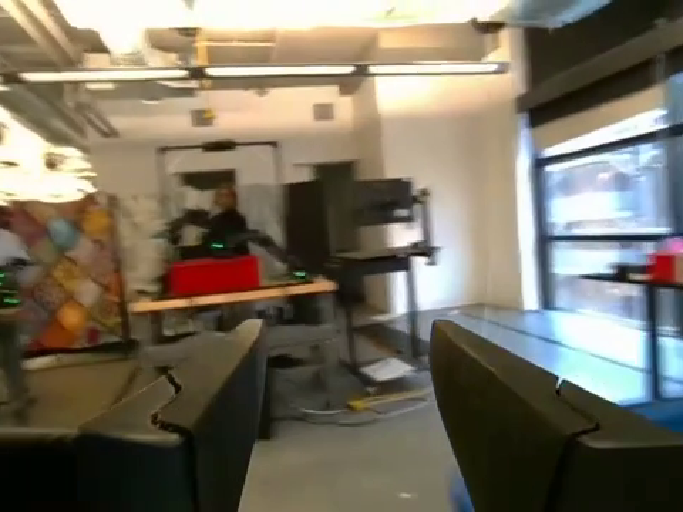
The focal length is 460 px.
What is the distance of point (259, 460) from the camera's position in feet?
7.857

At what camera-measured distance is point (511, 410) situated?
72 mm

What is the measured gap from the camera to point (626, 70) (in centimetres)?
417.9

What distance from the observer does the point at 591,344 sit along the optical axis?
404.6 cm

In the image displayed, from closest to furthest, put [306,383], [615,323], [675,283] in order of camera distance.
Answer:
[675,283]
[306,383]
[615,323]

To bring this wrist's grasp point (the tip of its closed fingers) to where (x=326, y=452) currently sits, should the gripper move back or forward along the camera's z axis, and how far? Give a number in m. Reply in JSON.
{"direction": "forward", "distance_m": 2.336}

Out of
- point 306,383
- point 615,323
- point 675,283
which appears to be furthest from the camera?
point 615,323

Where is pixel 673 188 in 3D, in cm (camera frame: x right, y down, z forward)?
(274.4, -55.9, 399.3)

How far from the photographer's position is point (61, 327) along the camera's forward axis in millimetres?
4665

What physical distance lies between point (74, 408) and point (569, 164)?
512.6 centimetres

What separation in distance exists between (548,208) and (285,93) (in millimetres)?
3307

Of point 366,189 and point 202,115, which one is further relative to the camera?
point 202,115

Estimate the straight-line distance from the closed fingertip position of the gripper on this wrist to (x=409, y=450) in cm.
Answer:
253.5

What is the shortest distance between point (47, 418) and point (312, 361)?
75.40 inches

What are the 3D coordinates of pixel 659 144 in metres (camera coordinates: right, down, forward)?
(2.690, -0.948, 4.085)

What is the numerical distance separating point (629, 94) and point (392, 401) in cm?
344.7

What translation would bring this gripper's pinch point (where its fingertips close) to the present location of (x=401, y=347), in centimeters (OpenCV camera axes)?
(51.6, 78.2, 395.4)

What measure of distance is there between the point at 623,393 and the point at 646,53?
2.819 meters

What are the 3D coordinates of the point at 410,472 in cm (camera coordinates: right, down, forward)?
(32.3, 103.0, 219.4)

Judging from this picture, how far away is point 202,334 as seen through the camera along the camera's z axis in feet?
9.375

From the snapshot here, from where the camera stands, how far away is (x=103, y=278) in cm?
472.1

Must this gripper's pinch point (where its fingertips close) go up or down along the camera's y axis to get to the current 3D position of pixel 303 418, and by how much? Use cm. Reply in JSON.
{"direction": "down", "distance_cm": 101.0}

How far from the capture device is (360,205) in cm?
322.9

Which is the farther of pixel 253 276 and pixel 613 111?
pixel 613 111

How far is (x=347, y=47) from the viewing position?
4599 millimetres

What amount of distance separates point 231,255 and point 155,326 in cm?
65.5

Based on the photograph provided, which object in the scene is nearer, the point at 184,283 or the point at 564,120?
the point at 184,283
